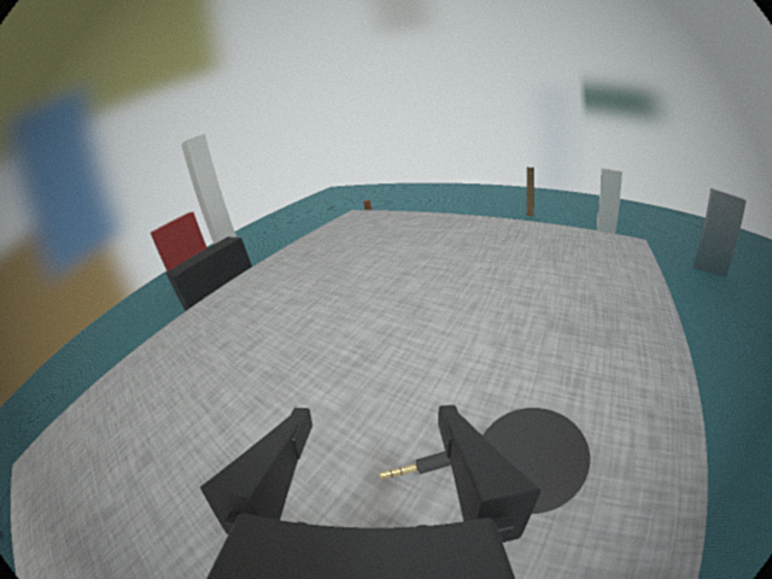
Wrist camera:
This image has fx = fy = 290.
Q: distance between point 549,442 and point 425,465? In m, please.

about 0.103 m

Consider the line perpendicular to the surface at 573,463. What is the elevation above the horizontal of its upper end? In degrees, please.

about 90 deg

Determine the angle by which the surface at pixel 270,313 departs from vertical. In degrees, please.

about 90 deg

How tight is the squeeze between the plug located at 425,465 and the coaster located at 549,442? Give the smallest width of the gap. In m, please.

about 0.006 m

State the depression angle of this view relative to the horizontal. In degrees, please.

about 31 deg

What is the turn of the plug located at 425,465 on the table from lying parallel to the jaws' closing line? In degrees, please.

about 10 deg

